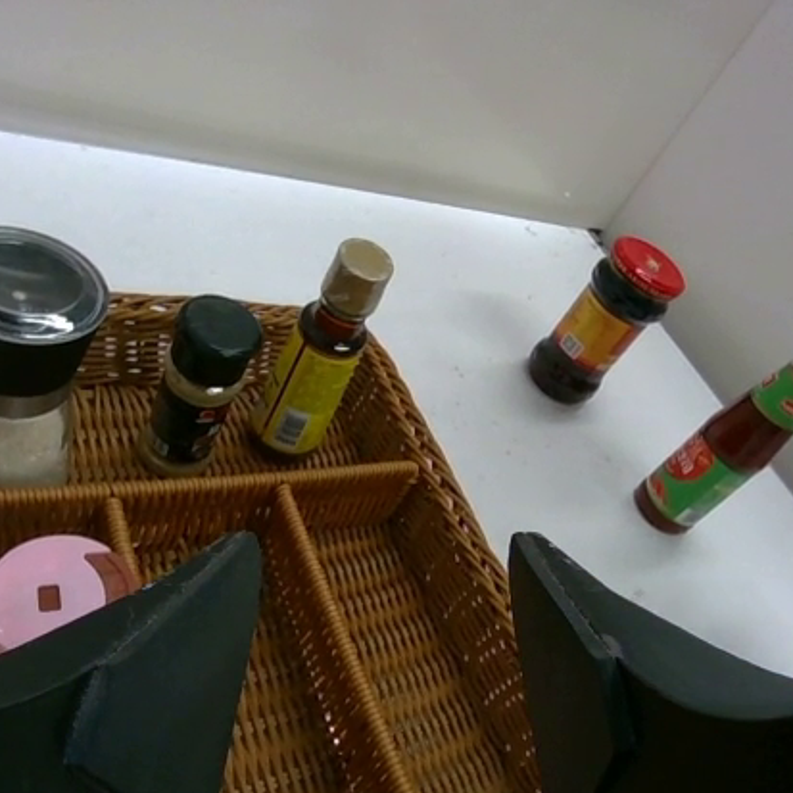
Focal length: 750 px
the wicker tray vs the yellow-labelled bottle, which is further away
Answer:
the yellow-labelled bottle
What would you say the width of the yellow-labelled bottle is?
Answer:
0.036 metres
How far back from the lens is the grey-lidded jar near (20, 298)?
Answer:
0.274 metres
